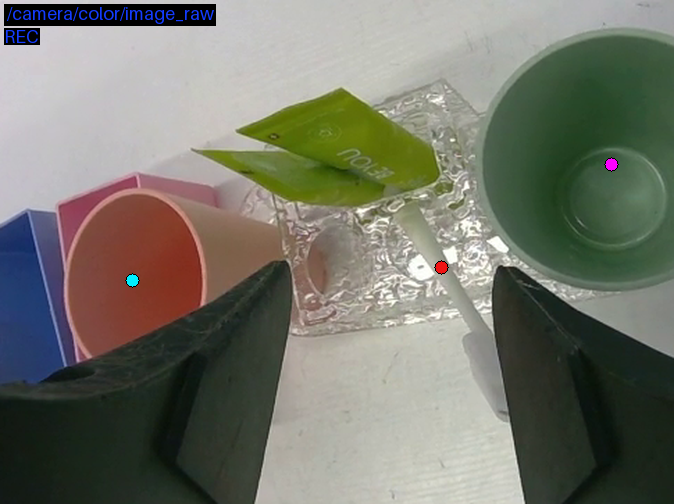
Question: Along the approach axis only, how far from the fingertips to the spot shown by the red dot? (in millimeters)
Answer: 103mm

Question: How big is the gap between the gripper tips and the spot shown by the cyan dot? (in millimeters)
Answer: 199mm

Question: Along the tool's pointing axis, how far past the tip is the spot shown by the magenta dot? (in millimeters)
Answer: 128mm

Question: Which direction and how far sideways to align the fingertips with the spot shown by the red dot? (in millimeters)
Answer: right 27mm

